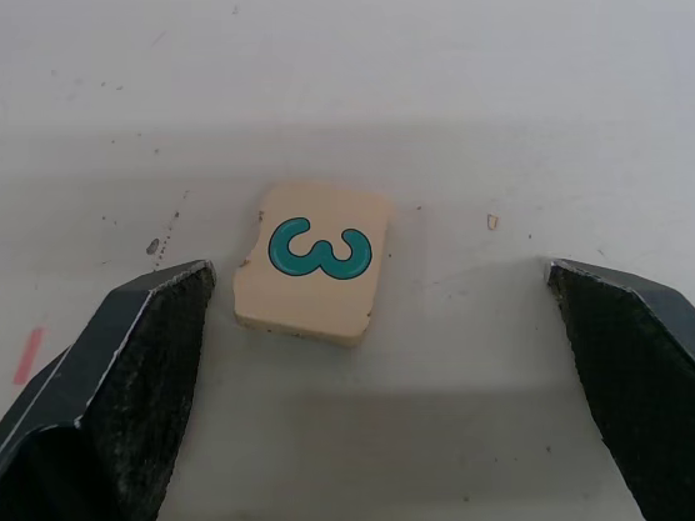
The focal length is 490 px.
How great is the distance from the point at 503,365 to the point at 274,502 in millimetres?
48

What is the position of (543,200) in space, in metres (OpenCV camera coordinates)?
(0.045, -0.014, 0.115)

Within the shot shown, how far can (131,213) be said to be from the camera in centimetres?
10.9

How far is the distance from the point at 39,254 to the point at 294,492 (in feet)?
0.240

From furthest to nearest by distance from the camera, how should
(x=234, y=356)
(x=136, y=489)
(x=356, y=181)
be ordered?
(x=356, y=181) → (x=234, y=356) → (x=136, y=489)

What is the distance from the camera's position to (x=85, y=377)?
0.060 metres

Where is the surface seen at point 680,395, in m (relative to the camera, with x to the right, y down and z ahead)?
(0.044, 0.018, 0.067)

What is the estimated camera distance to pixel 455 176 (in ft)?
0.386

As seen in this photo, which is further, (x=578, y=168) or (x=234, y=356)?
(x=578, y=168)

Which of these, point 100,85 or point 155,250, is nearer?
point 155,250

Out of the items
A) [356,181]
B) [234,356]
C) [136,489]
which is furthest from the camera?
[356,181]

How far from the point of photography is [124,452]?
0.207 ft

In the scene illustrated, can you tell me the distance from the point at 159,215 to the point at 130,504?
63 millimetres

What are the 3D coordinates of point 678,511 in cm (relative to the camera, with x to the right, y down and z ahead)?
(4.4, 3.4, 6.8)

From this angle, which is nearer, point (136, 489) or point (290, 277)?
point (136, 489)

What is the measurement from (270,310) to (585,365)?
0.059 meters

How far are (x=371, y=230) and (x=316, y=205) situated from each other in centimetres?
1.3

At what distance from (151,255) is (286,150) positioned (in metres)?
0.041

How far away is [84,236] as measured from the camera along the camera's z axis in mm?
106

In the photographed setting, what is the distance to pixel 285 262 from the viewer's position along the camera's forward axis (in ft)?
0.321

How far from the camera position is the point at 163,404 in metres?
0.075

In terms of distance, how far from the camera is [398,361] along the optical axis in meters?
0.094

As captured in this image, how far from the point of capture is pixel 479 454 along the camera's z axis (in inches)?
3.39
